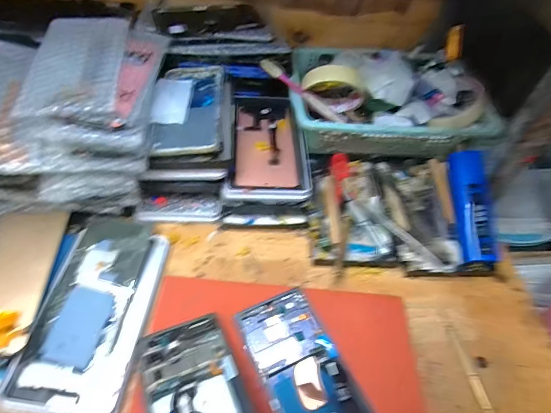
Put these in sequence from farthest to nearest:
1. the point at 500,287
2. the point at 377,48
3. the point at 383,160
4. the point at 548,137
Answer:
the point at 377,48, the point at 383,160, the point at 500,287, the point at 548,137

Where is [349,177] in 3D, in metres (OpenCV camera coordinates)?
(0.098, -0.039, 0.491)

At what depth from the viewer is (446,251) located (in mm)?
433

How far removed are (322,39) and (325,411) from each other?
1.613ft

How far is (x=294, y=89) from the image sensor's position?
0.491m

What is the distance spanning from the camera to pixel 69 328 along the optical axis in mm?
342

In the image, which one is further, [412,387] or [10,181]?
[10,181]

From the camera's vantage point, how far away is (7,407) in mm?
298

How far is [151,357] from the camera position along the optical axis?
316 millimetres

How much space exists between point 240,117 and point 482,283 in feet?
1.158

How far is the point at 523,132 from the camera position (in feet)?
1.249

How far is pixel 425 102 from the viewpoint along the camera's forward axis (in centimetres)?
52.5

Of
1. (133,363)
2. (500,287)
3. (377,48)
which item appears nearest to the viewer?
(133,363)

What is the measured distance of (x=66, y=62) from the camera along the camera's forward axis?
0.360 m

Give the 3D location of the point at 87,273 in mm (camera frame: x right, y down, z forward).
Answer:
(-195, 69, 369)

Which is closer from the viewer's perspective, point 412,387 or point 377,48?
point 412,387

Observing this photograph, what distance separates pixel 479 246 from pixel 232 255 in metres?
0.268

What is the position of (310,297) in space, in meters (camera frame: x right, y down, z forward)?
(0.037, 0.097, 0.389)

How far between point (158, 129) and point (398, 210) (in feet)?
0.983

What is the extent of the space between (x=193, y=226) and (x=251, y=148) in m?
0.121

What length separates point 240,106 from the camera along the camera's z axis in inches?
19.78

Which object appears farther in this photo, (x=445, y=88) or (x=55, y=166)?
(x=445, y=88)

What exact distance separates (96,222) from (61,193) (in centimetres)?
6.2
